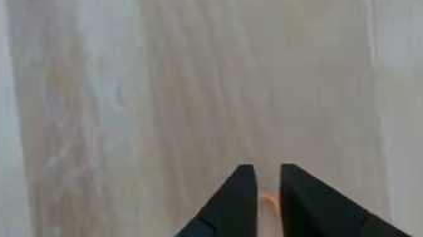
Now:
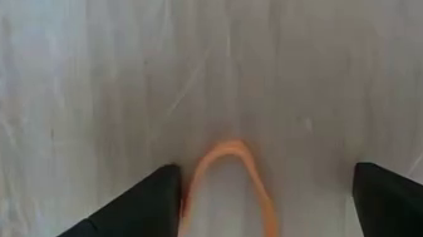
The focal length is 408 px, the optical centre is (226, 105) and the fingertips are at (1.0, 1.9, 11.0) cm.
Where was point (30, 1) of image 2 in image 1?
[118, 122]
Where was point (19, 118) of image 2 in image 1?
[111, 205]
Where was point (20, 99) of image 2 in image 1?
[112, 189]
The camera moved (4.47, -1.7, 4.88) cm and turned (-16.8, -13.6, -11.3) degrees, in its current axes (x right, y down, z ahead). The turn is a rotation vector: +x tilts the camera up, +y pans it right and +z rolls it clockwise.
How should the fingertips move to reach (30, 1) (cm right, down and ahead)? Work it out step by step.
In image 1: (118, 122)
Lens distortion: small
Without the rotation = (118, 122) rotated by (16.8, 13.6, 11.3) degrees = (226, -11)
Disparity in x = 226 − 30 = 196 px
Pixels from centre = 226 − 226 = 0 px
Depth = (focal length × move right − pixels from centre × move ahead) / disparity = (408 × 4.47 − 0 × 4.88) / 196 = (1823.76 − 0) / 196 = 1823.76 / 196 = 9.3 cm
Right of the camera = (x − centre x) × depth / focal length = (30 − 226) × 9.3 / 408 = -4.5 cm
Down from the camera = (y − centre y) × depth / focal length = (1 − 105) × 9.3 / 408 = -2.4 cm
From the fingertips = (right, down, depth) − fingertips = (-4.5, -2.4, 9.3) − (1.0, 1.9, 11.0) = (-5.5, -4.3, -1.7) cm
Between the fingers? no
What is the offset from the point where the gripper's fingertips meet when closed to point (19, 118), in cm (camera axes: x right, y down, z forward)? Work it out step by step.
In image 1: (111, 205)
Lens distortion: small
Without the rotation = (111, 205) rotated by (16.8, 13.6, 11.3) degrees = (207, 69)
Disparity in x = 207 − 19 = 188 px
Pixels from centre = 207 − 226 = -19 px
Depth = (focal length × move right − pixels from centre × move ahead) / disparity = (408 × 4.47 − (-19) × 4.88) / 188 = (1823.76 − (-92.72)) / 188 = 1916.48 / 188 = 10.2 cm
Right of the camera = (x − centre x) × depth / focal length = (19 − 226) × 10.2 / 408 = -5.2 cm
Down from the camera = (y − centre y) × depth / focal length = (118 − 105) × 10.2 / 408 = 0.3 cm
From the fingertips = (right, down, depth) − fingertips = (-5.2, 0.3, 10.2) − (1.0, 1.9, 11.0) = (-6.2, -1.6, -0.8) cm
Between the fingers? no
